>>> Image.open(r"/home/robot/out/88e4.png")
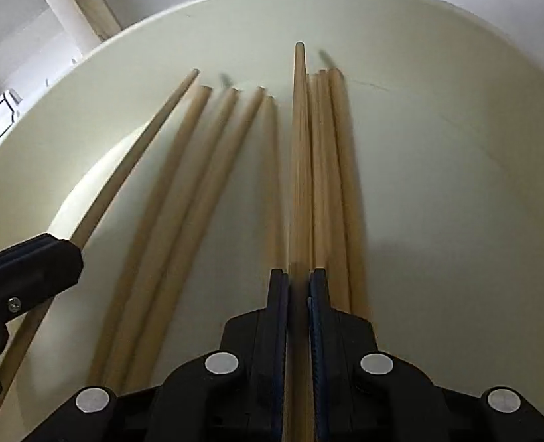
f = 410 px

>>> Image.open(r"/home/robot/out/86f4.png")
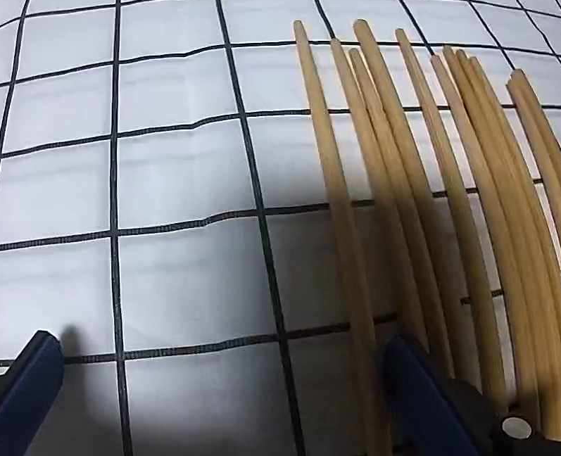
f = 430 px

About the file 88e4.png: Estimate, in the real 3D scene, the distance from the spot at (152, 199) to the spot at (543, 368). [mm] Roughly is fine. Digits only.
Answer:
191
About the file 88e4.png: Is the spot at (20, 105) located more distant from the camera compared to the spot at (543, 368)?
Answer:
Yes.
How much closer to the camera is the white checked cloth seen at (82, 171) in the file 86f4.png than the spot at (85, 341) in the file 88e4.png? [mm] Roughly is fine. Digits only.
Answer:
44
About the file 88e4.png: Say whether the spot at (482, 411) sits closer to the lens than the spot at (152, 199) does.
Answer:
Yes.
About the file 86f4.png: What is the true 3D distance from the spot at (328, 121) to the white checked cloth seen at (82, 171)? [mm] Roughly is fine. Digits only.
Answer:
90
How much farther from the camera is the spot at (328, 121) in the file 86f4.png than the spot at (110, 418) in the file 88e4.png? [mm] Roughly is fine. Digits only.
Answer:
89
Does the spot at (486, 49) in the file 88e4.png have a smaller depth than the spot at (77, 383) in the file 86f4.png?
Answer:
No.
